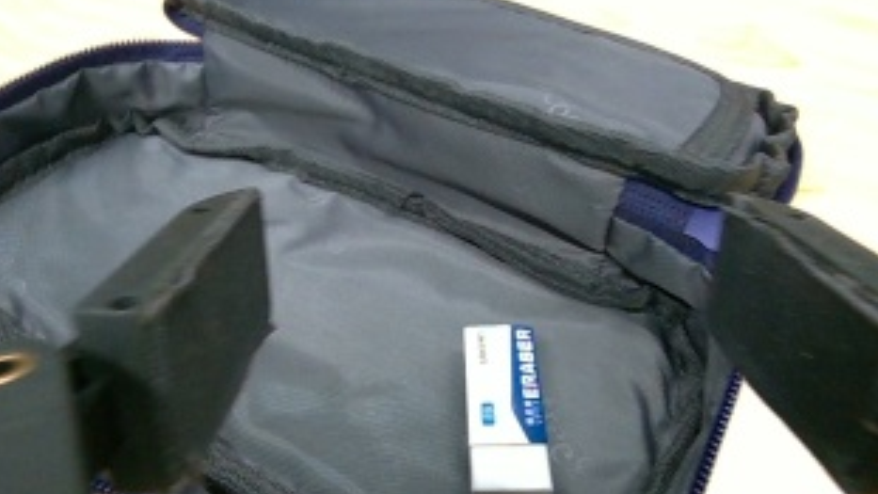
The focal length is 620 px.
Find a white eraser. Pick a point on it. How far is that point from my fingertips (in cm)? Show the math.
Where the fingertips would meet: pixel (487, 244), depth ≈ 11.2 cm
White eraser: pixel (503, 399), depth ≈ 15.2 cm
Forward = object depth − fingertip depth = 15.2 − 11.2 = 4.0 cm
Right of the fingertips ≈ 0.7 cm
Down from the fingertips ≈ 4.1 cm
Distance = √(forward² + right² + down²) = √(4.0² + 0.7² + 4.1²) = 5.8 cm
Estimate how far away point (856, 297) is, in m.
0.069
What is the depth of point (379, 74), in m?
0.178
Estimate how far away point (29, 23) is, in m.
0.285
